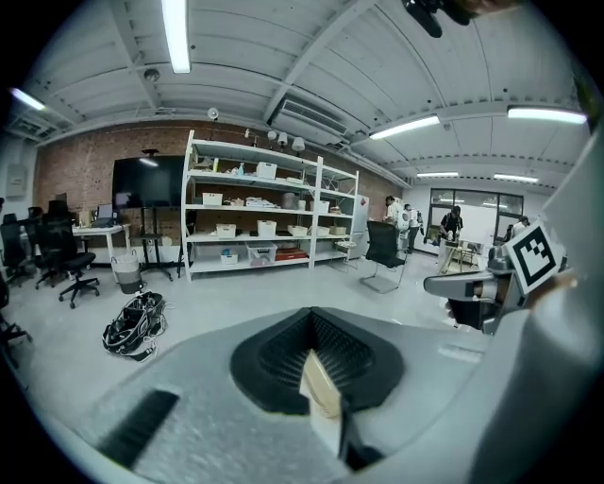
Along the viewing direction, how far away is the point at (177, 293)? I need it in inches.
55.1 in
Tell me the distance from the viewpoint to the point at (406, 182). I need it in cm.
478.6 cm
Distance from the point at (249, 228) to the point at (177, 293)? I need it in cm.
166.5 cm
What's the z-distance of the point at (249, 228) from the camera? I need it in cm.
268.6 cm
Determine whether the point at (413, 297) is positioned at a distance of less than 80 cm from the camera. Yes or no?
No
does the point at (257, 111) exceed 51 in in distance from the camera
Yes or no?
Yes
